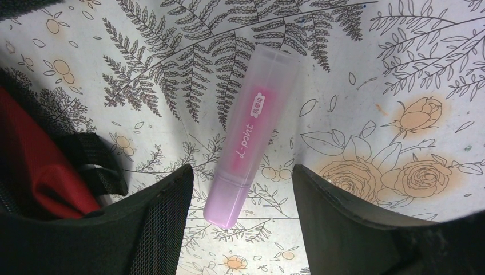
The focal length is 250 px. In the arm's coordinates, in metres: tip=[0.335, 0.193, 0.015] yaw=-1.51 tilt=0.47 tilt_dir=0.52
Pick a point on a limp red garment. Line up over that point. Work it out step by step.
Limp red garment: at (46, 176)
Where the gripper would land: (243, 170)
Offset right in the image ≈ -0.126 m
Offset up in the image ≈ -0.007 m
Image right, in the arm's axes = (cos(yaw), sin(yaw)) = (cos(-1.51), sin(-1.51)) = (0.061, -0.998)
Image up, in the arm's axes = (-sin(yaw), cos(yaw)) = (0.998, 0.061)
Move = offset right × image right + offset up × image up = -0.126 × (0.061, -0.998) + (-0.007) × (0.998, 0.061) = (-0.015, 0.125) m
Goal = tip + move = (0.335, 0.193) + (-0.015, 0.125) = (0.320, 0.318) m
Distance to move = √((-0.015)² + 0.125²) = 0.126 m
Lined up already (within 0.02 m)? 0.126 ≥ 0.02, so no
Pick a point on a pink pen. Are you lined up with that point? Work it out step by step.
Pink pen: at (271, 70)
Where the gripper would land: (243, 170)
Offset right in the image ≈ 0.015 m
Offset up in the image ≈ 0.059 m
Image right, in the arm's axes = (cos(yaw), sin(yaw)) = (cos(-1.51), sin(-1.51)) = (0.061, -0.998)
Image up, in the arm's axes = (-sin(yaw), cos(yaw)) = (0.998, 0.061)
Move = offset right × image right + offset up × image up = 0.015 × (0.061, -0.998) + 0.059 × (0.998, 0.061) = (0.060, -0.011) m
Goal = tip + move = (0.335, 0.193) + (0.060, -0.011) = (0.395, 0.182) m
Distance to move = √(0.060² + (-0.011)²) = 0.061 m
Lined up (within 0.02 m)? 0.061 ≥ 0.02, so no
